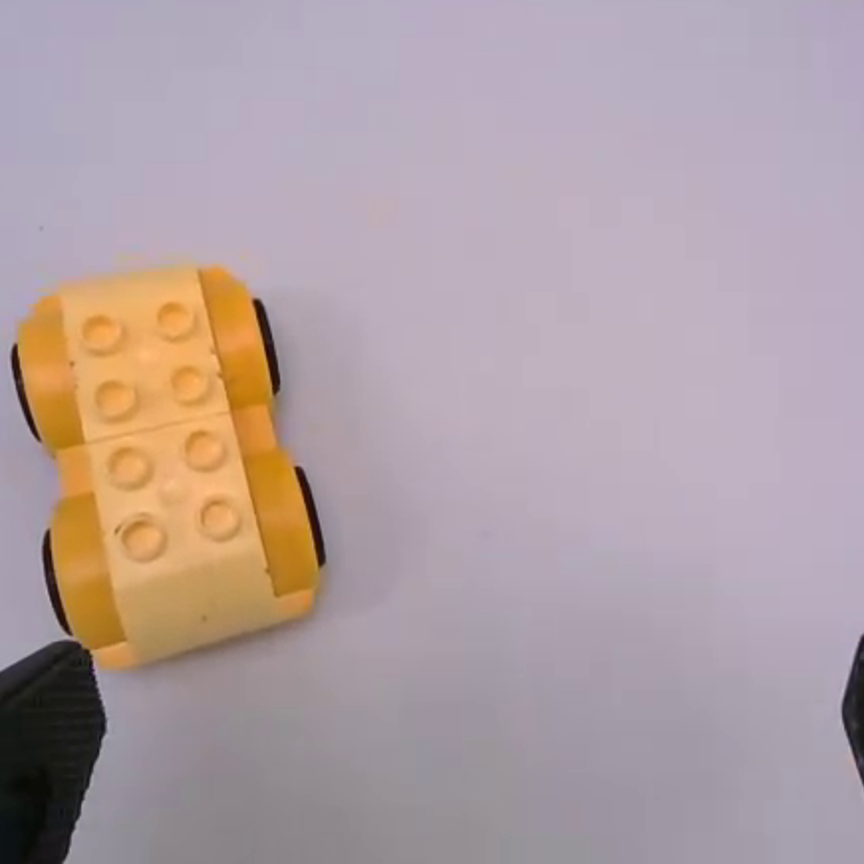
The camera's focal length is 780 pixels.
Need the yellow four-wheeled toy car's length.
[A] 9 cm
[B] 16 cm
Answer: [A]
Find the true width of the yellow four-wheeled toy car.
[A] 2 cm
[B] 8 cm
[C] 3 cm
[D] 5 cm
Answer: [D]
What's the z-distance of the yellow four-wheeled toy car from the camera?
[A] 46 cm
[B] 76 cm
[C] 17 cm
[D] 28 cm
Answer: [C]
